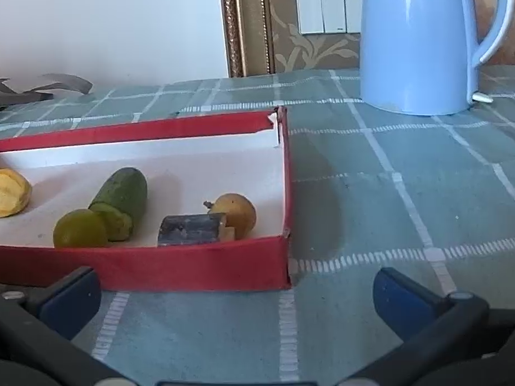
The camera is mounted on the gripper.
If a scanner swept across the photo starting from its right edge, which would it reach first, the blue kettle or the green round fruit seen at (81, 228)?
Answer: the blue kettle
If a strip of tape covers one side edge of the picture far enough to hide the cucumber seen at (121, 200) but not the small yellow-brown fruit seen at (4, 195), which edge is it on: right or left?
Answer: right
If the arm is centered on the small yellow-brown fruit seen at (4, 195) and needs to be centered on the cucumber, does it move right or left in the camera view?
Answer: right
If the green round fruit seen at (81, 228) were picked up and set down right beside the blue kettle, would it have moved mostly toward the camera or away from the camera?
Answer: away from the camera
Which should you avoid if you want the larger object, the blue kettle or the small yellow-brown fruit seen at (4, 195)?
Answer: the small yellow-brown fruit
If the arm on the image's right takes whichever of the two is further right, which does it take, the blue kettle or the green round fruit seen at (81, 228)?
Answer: the blue kettle
